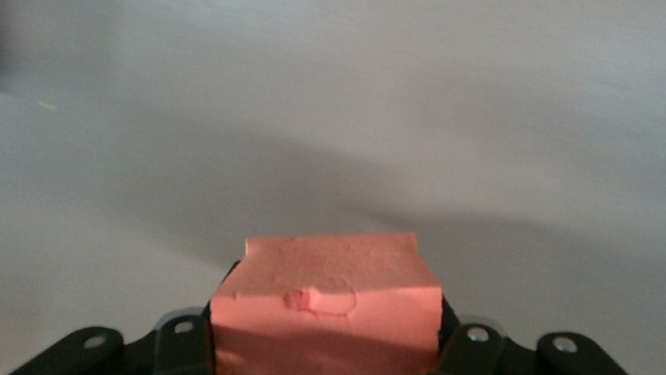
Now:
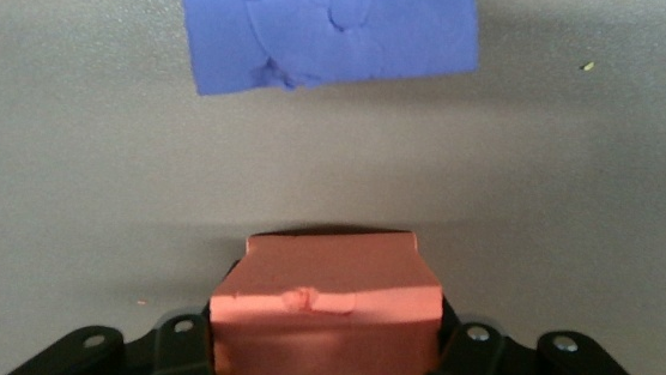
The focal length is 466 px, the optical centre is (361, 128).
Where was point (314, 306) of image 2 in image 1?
moved
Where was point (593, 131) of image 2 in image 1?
[43, 143]
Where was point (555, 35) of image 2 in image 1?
[25, 78]
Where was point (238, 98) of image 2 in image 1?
out of view
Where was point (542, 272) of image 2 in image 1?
[10, 222]
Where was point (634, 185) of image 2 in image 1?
[65, 185]
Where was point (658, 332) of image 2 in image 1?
[76, 288]
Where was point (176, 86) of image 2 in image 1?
out of view
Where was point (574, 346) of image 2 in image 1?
on the gripper
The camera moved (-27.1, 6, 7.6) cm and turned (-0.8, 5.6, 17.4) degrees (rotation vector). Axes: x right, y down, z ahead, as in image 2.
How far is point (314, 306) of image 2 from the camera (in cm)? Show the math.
In image 1: it moved, so can't triangulate
Depth ≈ 11.8 cm
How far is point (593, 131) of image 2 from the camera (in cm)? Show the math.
In image 1: (43, 143)
Lens distortion: small
Corrected for the turn = (43, 143) rotated by (0.8, -5.6, -17.4) degrees = (-7, 246)
Shift in x = -7 − 593 = -600 px
Pixels from centre = -7 − 361 = -368 px
Depth = (focal length × move right − pixels from centre × move ahead) / shift = (466 × (-27.1) − (-368) × 7.6) / (-600) = (-12628.6 − (-2796.8)) / (-600) = -9831.8 / (-600) = 16.4 cm
